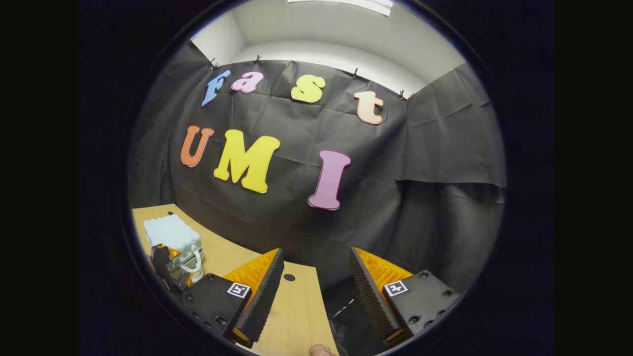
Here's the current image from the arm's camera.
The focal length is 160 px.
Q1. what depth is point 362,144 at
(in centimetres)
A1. It's roughly 79.9 cm from the lens.

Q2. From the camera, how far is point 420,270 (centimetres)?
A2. Close to 50.1 cm.

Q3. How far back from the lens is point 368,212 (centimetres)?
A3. Point 368,212 sits about 79.0 cm away.

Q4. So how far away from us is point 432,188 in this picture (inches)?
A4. Close to 25.5 in.

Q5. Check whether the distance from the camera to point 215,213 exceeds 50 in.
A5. no

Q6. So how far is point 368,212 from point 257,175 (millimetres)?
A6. Estimated: 615 mm.

